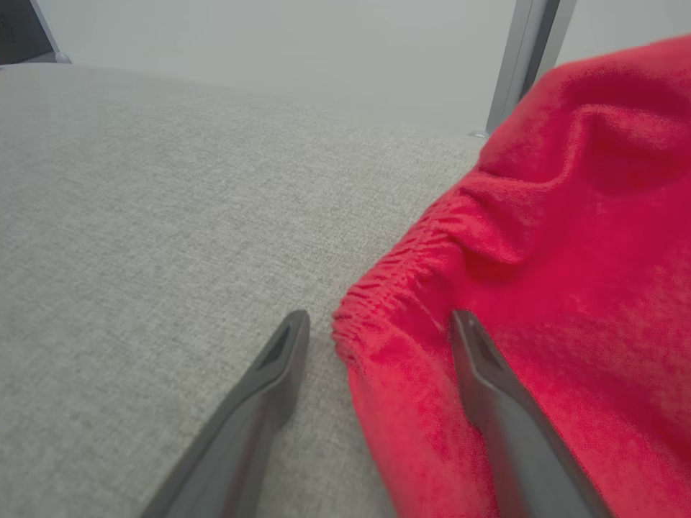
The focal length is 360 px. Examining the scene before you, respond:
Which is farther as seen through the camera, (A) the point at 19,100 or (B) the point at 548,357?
(A) the point at 19,100

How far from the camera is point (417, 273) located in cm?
9.6

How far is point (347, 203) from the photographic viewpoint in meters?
0.157

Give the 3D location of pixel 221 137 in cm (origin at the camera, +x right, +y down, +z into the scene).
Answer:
(-6.9, -6.8, 21.1)

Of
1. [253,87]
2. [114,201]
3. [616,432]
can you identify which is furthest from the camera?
[253,87]

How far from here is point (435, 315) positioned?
0.100m

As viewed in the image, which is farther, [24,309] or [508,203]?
[24,309]

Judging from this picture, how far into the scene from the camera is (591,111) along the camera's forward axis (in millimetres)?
79

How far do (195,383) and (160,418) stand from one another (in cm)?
1.1

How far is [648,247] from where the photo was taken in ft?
0.280

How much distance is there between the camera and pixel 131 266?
128mm

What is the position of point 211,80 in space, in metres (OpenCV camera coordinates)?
(-0.247, -0.331, 0.704)

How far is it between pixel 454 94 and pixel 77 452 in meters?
0.568

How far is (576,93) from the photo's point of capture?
3.12 inches

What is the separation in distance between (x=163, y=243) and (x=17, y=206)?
7.7cm

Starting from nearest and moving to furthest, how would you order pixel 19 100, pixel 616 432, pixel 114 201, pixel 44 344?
pixel 616 432 → pixel 44 344 → pixel 114 201 → pixel 19 100

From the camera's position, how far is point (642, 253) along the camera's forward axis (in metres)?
0.086

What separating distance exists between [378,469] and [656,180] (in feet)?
0.310

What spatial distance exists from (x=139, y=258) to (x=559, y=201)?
0.444 feet

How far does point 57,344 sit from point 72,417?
26 mm

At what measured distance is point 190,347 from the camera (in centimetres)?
10.2

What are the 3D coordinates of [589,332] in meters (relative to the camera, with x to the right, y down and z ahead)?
(0.066, 0.020, 0.089)
